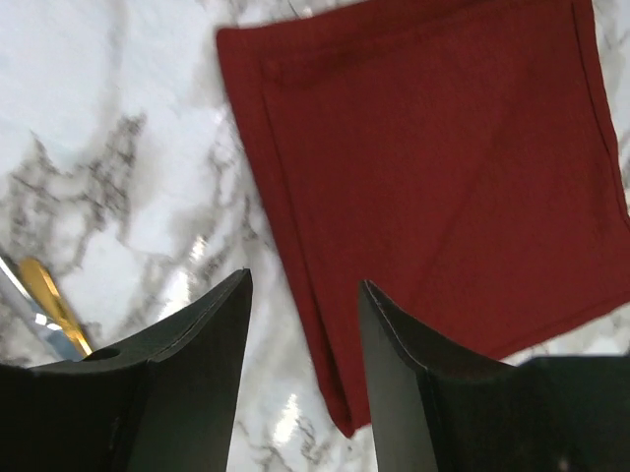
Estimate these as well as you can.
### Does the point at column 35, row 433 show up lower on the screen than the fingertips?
yes

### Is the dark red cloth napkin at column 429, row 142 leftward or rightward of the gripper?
right

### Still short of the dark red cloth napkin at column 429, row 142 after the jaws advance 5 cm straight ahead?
yes

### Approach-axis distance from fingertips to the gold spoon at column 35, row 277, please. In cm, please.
3.8 cm

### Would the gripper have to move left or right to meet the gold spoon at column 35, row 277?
left

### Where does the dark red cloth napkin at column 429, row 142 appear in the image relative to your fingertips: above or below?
above

